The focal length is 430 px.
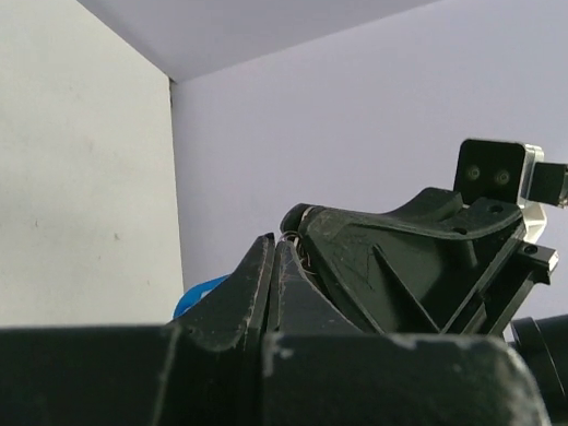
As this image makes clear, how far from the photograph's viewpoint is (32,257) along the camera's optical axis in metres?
0.517

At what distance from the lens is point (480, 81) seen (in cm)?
77.9

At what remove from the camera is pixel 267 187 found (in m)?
0.873

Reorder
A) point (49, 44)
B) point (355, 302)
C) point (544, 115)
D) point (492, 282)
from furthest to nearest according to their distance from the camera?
1. point (544, 115)
2. point (49, 44)
3. point (492, 282)
4. point (355, 302)

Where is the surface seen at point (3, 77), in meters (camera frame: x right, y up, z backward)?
(-0.346, 0.168, -0.525)

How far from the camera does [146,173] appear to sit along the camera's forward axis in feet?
2.557

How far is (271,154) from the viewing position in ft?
2.904

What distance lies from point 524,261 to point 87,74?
0.681 meters

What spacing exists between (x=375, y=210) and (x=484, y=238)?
600 millimetres

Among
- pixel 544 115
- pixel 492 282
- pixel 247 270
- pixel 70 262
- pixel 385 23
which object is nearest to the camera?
pixel 247 270

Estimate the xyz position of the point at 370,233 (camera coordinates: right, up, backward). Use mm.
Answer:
(34, -8, -169)

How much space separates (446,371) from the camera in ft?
0.104

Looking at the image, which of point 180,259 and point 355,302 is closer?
point 355,302

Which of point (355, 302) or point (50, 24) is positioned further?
point (50, 24)

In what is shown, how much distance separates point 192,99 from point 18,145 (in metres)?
0.492

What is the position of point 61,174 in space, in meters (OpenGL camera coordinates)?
(-0.303, 0.053, -0.586)

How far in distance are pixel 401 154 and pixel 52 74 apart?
0.590 metres

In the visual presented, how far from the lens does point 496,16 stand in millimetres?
791

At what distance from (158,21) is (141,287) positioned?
0.478 m

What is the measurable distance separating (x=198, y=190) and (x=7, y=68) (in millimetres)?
439

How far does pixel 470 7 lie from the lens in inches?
31.91

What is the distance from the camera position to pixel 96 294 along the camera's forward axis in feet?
1.989

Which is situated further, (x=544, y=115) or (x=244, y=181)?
(x=244, y=181)
